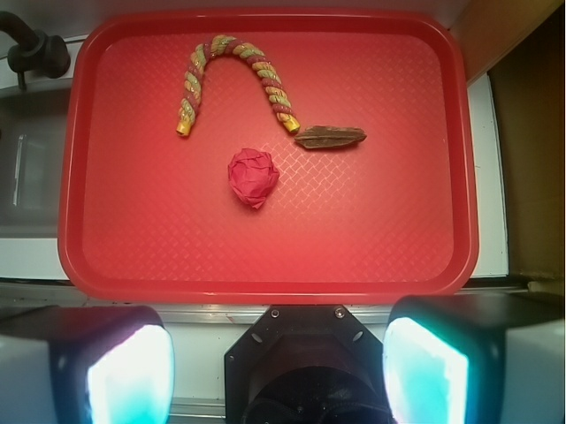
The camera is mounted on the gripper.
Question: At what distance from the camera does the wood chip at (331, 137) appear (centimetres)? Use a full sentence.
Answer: The depth of the wood chip at (331, 137) is 28.6 cm.

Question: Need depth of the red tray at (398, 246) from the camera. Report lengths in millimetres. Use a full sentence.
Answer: The distance between the lens and the red tray at (398, 246) is 290 mm.

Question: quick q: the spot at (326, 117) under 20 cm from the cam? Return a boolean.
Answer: false

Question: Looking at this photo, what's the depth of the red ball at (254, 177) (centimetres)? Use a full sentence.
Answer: The red ball at (254, 177) has a depth from the camera of 26.0 cm.

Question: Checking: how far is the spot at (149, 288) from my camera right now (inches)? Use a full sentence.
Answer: The z-distance from the camera to the spot at (149, 288) is 11.1 in.

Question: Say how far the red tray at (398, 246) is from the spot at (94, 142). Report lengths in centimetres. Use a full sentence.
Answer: Measured point to point, the red tray at (398, 246) and the spot at (94, 142) are 33.5 cm apart.

